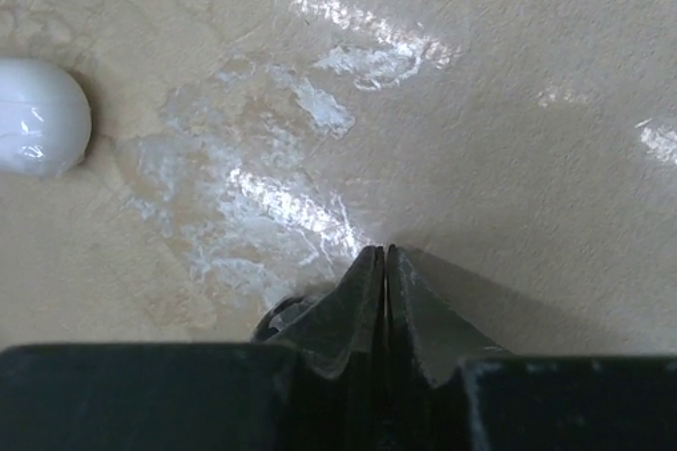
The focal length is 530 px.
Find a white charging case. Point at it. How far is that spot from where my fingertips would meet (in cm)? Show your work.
Where the fingertips would meet: at (383, 257), depth ≈ 14.9 cm
White charging case: at (21, 113), depth ≈ 16.5 cm
Ahead = object depth − fingertip depth = 16.5 − 14.9 = 1.6 cm
Right of the fingertips ≈ -11.6 cm
Down from the fingertips ≈ -4.4 cm
Total distance = √(ahead² + right² + down²) = √(1.6² + (-11.6)² + (-4.4)²) = 12.5 cm
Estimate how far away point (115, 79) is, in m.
0.181
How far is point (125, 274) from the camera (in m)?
0.188
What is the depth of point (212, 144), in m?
0.171
